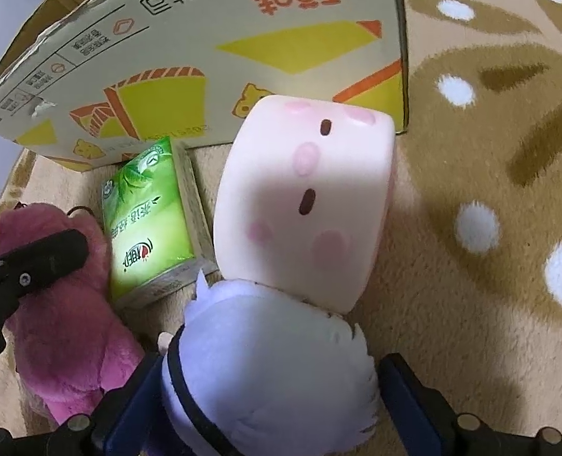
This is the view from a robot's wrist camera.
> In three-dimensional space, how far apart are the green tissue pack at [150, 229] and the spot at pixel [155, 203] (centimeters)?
Roughly 1.3 centimeters.
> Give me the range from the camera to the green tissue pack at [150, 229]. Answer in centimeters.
The depth is 13.5 centimeters.
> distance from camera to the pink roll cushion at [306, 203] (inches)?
Depth: 3.6 inches.
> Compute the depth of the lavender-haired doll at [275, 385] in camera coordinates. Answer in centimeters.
Its depth is about 8.0 centimeters.
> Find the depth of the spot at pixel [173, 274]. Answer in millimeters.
135 millimeters, roughly.
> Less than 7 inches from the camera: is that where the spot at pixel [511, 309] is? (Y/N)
Y
